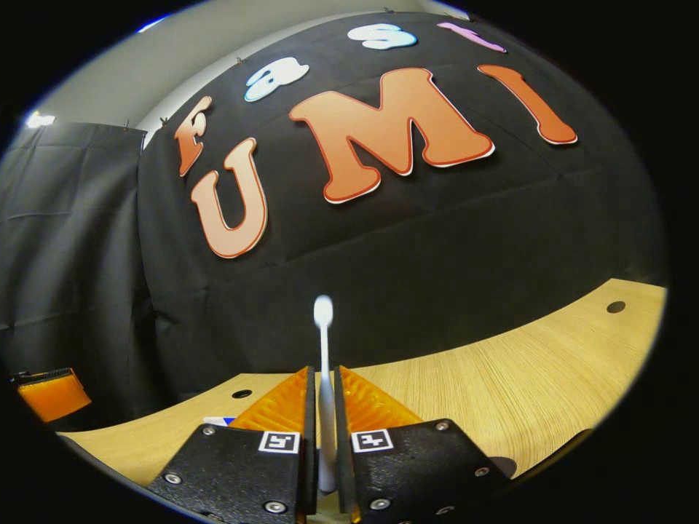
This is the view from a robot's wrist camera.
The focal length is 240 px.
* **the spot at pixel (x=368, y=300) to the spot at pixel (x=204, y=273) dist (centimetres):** 50.6
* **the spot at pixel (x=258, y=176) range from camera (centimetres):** 50.7
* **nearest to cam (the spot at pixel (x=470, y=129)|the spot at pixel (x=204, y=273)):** spot at pixel (x=470, y=129)
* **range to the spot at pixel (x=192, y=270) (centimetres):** 61.9
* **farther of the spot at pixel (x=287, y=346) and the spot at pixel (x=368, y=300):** spot at pixel (x=287, y=346)
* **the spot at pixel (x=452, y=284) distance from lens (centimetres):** 41.3
